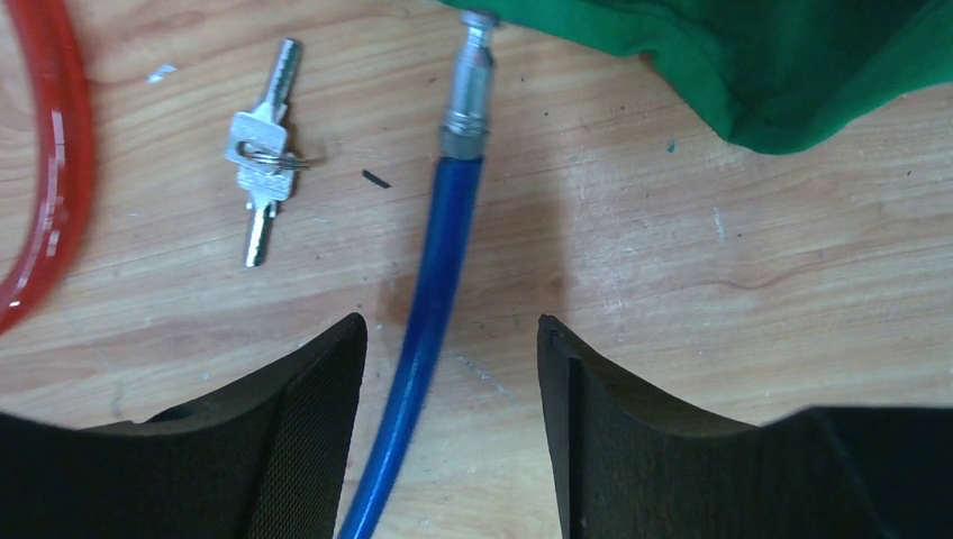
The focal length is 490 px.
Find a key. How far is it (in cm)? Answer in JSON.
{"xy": [269, 188], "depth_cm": 15.3}
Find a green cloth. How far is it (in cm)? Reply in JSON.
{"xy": [782, 66], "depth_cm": 13.3}
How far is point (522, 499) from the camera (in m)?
0.177
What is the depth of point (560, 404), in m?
0.112
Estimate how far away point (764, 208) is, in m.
0.148
